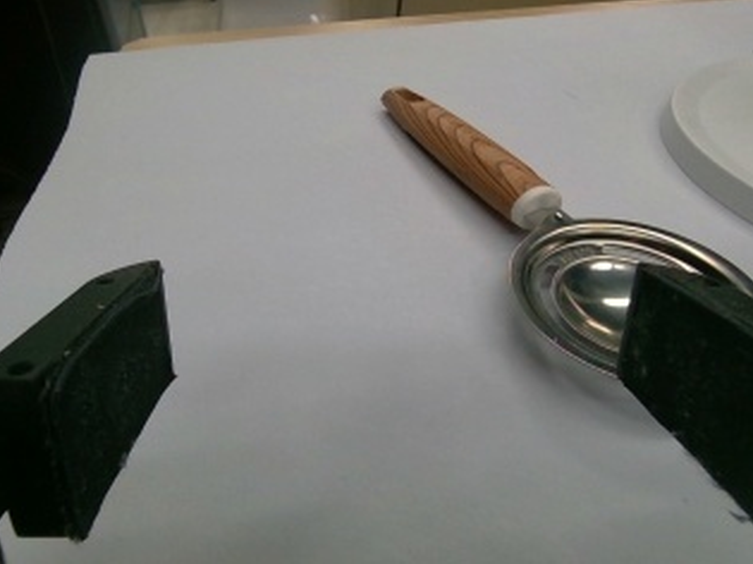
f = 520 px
From the image, the width of the tapered wooden utensil handle near (488,168) is estimated at 0.020 m.
The picture puts the tapered wooden utensil handle near (488,168) at a depth of 0.200 m.
By my estimate, the scoop near (574,259) is 0.168 m from the camera.
